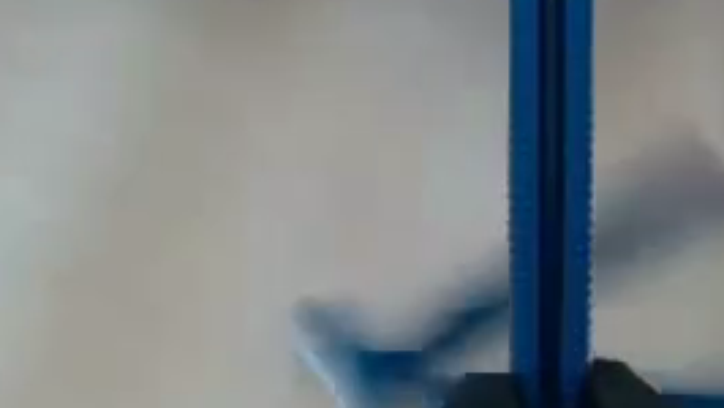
What's the distance to pixel column 379, row 14 from the camera position? Reply in plain English.
Answer:
That's 23.0 cm.
Need the closer of pixel column 684, row 281 and pixel column 281, row 96 to the camera. Reply in plain English.
Answer:
Pixel column 684, row 281, it seems.
Estimate how far from the lens pixel column 181, row 306 is. Reply in plain English.
Answer:
20.5 cm from the camera.
Say the depth of pixel column 662, row 131. Reply in plain English.
Answer:
Roughly 19.7 cm.
quick q: pixel column 126, row 273 under 10 cm from the cam? Answer yes or no.
Answer:
no
how far is pixel column 651, row 360 from pixel column 662, row 131 in real life
Reply in plain English.
Answer:
About 5.5 cm, straight-line.
Judging from the image, how far is pixel column 281, row 96 from pixel column 181, row 306? Reply in plain English.
Answer:
About 5.8 cm, straight-line.
How far apart, point to point, are pixel column 379, row 14 and pixel column 684, row 281? Reply in plain English.
Answer:
It comes to 10.4 cm.
